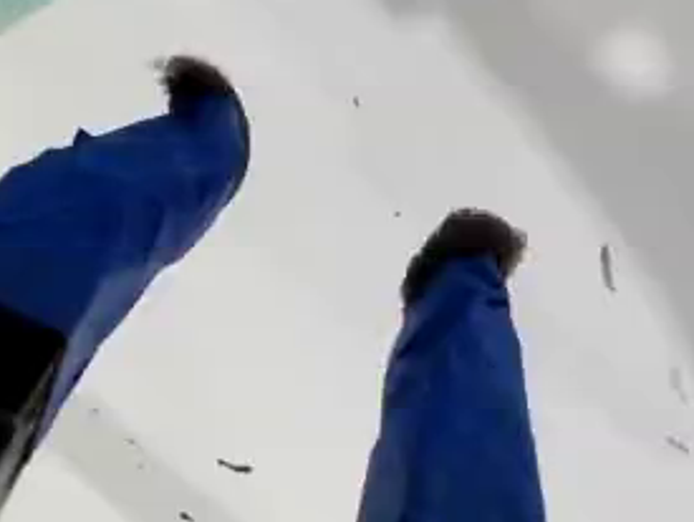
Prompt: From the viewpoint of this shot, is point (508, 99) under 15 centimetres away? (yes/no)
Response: no

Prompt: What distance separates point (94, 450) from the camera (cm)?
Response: 36.5 centimetres

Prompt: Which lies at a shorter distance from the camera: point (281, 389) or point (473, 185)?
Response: point (473, 185)

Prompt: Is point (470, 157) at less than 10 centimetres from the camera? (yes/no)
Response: no

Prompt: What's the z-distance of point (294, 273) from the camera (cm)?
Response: 29.8 centimetres

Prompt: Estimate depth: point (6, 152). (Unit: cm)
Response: 32.4 centimetres

